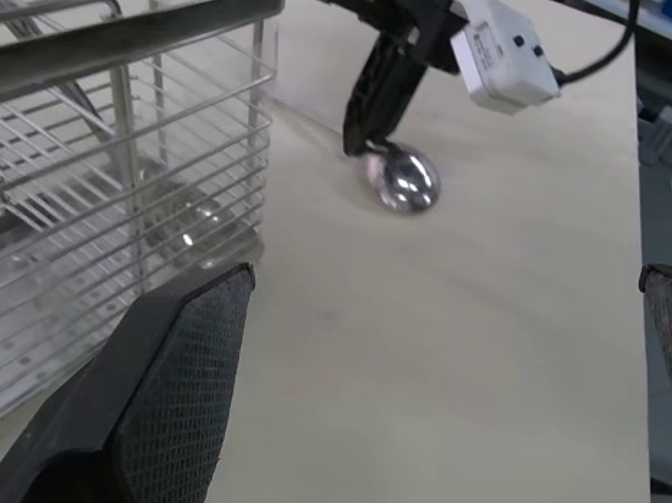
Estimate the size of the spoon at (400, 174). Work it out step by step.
Actual span ≈ 4.9 cm
Endpoints: (380, 144), (424, 210)
Span in pixels = √((424 - 380)² + (210 - 144)²) = 79 px
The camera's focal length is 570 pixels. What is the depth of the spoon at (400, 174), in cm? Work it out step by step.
Distance from the camera = focal length · actual span / span in pixels = 570 · 4.9 / 79 = 35.4 cm
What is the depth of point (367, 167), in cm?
34.4
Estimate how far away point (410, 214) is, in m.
0.327
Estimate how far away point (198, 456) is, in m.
0.075
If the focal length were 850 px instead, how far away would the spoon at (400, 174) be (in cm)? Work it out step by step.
Distance from the camera = focal length · actual span / span in pixels = 850 · 4.9 / 79 = 52.7 cm
